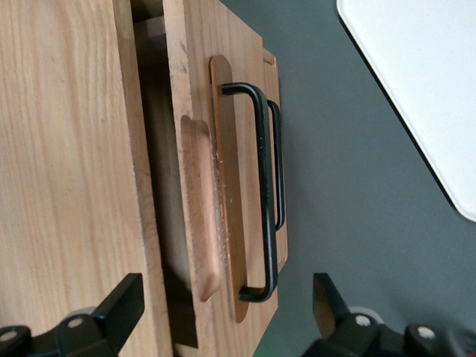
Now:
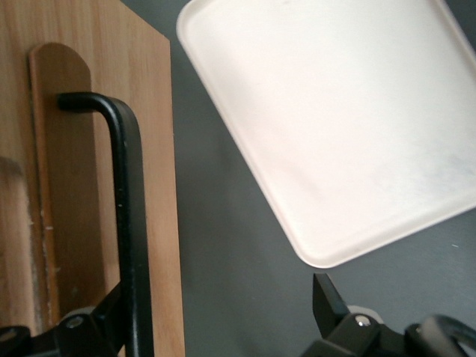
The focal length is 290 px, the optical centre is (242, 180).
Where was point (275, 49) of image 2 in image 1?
[444, 13]
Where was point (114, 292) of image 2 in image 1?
on the gripper
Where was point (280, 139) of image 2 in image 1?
[443, 103]
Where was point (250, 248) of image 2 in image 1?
[404, 207]
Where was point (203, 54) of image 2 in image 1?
[363, 25]
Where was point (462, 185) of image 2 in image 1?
out of view
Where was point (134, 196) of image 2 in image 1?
moved
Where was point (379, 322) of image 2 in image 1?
on the gripper
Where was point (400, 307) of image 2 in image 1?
out of view
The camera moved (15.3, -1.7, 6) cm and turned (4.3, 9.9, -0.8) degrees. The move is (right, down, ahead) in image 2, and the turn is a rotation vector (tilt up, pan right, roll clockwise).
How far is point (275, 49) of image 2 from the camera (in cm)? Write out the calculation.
Same point in image 1: (444, 13)
Lens distortion: small
Corrected for the turn = (444, 13) rotated by (-4.3, -9.9, 0.8) degrees = (373, 57)
Parallax in x = 373 - 275 = 98 px
Pixels from centre = 373 - 242 = 131 px
Depth = (focal length · move right - pixels from centre · move ahead) / parallax = (290 · 15.3 - 131 · 6) / 98 = (4437 - 786) / 98 = 3651 / 98 = 37.3 cm
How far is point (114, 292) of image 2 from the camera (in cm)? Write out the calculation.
Same point in image 1: it moves with the camera, so can't triangulate
Depth by eye ≈ 12.2 cm
